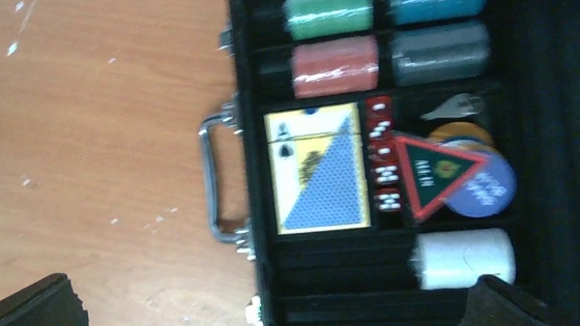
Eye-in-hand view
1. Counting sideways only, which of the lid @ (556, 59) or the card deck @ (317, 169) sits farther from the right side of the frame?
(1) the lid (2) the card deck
2
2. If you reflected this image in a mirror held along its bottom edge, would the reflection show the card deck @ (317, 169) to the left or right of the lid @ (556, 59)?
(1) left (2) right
1
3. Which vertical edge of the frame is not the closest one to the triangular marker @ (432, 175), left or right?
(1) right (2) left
2
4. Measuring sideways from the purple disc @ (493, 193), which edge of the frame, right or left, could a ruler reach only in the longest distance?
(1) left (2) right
1
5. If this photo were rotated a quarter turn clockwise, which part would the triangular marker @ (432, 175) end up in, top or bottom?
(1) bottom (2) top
1
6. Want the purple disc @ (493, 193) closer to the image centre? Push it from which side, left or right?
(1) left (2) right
2
